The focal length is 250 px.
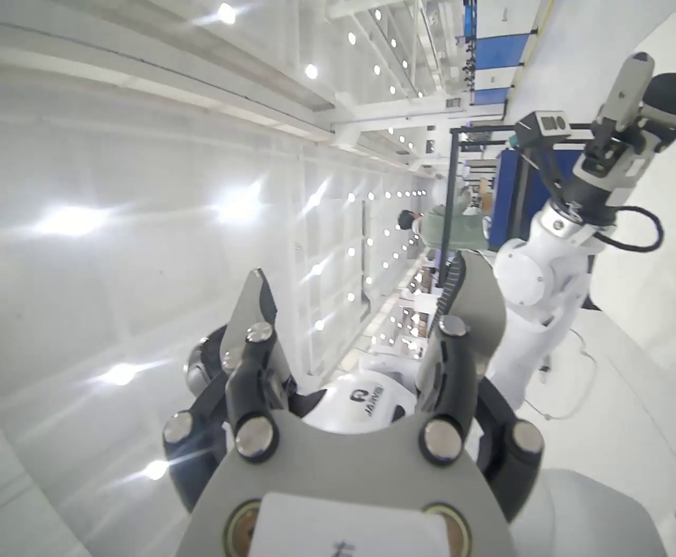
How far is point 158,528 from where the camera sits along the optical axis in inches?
123.33

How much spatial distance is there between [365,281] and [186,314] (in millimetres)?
4266

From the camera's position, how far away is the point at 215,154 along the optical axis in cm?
312.5

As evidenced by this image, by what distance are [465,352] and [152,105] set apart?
3590 mm

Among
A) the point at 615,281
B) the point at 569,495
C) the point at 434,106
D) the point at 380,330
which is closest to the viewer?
the point at 569,495

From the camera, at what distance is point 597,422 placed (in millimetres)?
1375

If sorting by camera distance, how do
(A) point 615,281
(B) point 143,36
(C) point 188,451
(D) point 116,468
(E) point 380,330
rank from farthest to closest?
(E) point 380,330 > (D) point 116,468 > (B) point 143,36 > (A) point 615,281 > (C) point 188,451

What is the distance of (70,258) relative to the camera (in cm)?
218.0

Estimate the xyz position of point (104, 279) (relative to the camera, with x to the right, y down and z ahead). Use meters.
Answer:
(-2.405, 0.124, 2.436)

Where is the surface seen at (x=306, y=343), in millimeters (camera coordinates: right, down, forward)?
(-708, 1550, 5167)

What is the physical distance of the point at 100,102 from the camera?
2153 mm

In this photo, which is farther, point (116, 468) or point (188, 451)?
point (116, 468)

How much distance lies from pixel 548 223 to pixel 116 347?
12.029 feet

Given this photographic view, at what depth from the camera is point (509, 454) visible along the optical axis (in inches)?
2.47

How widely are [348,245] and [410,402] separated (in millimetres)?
5293

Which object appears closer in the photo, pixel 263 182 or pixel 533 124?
pixel 533 124

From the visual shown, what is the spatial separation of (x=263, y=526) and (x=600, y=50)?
3520 millimetres

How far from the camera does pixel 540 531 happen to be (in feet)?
1.06

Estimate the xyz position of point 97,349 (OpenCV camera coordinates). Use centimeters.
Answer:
(-254.6, 86.4, 246.5)

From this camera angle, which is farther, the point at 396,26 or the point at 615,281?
the point at 396,26

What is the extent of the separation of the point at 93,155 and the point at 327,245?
367.1 cm

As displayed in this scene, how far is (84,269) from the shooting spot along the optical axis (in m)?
2.28

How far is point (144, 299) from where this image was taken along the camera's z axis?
2.76 metres
